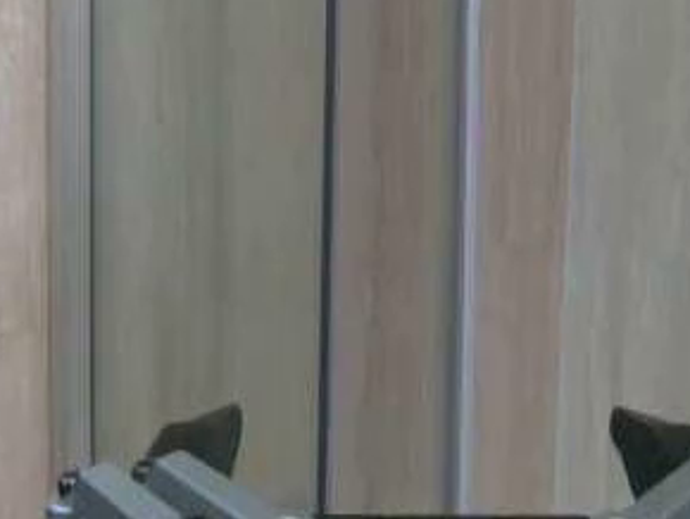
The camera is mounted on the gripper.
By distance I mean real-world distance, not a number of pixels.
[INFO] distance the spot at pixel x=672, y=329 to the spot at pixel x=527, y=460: 11 inches
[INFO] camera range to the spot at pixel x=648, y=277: 46 inches
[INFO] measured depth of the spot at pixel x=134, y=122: 28 inches
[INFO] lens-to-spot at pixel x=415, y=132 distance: 41 inches
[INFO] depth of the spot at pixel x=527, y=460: 50 inches
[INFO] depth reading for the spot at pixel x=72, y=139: 28 inches
